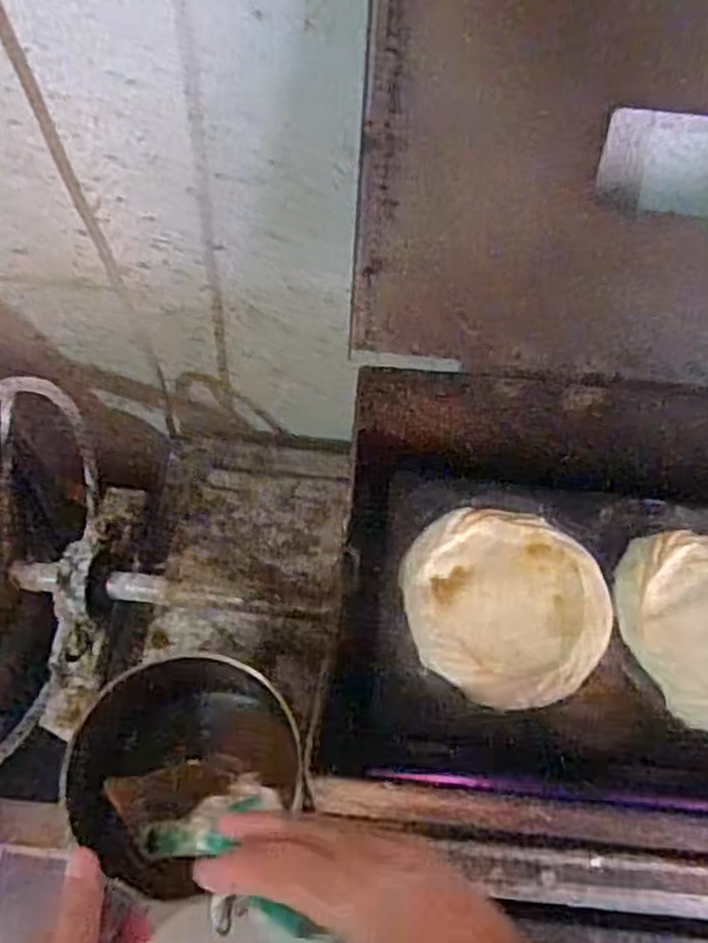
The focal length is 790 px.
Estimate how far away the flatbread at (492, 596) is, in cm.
54.3
